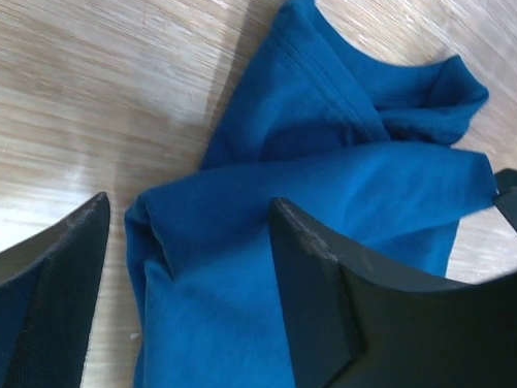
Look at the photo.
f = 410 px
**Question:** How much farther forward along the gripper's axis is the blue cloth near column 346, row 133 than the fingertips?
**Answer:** 2.2 in

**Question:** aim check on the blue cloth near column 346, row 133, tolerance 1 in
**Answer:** no

